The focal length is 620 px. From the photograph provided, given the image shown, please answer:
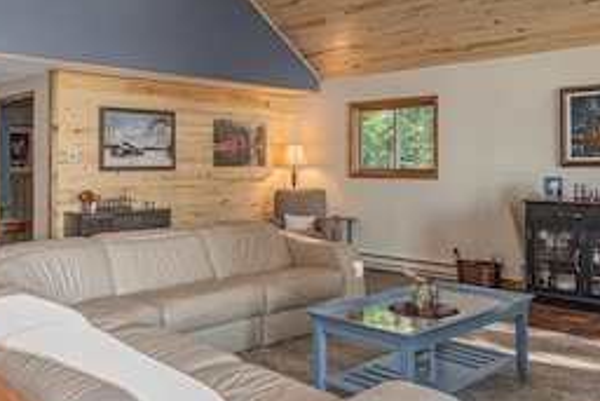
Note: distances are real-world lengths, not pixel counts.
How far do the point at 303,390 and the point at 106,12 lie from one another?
461cm

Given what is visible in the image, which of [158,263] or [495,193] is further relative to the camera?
[495,193]

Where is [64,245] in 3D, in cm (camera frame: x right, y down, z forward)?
(-160, 29, 407)

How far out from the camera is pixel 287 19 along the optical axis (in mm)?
7175

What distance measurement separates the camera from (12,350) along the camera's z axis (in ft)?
6.09

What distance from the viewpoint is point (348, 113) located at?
807 cm

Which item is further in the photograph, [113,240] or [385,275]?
[385,275]

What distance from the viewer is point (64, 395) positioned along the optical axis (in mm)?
1527

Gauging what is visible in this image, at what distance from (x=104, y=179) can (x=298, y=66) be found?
295 cm

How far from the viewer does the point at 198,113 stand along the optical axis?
733 cm

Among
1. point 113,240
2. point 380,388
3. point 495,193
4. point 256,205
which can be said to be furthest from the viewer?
point 256,205

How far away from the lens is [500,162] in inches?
266

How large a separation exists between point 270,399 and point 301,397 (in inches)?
4.3

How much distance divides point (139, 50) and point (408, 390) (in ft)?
16.4

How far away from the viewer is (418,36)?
21.8 ft

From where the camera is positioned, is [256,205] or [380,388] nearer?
[380,388]

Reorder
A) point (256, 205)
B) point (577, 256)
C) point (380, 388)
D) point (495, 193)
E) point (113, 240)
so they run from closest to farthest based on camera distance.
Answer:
point (380, 388) → point (113, 240) → point (577, 256) → point (495, 193) → point (256, 205)

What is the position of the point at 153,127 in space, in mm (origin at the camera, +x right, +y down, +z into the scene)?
(-1676, -831, 6832)

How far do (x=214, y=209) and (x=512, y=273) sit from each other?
11.4ft

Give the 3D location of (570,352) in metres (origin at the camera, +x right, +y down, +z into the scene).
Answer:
(1.87, 1.05, 4.47)

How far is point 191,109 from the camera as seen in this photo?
23.8 ft

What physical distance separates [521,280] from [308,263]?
8.87 ft

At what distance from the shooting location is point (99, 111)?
20.7ft
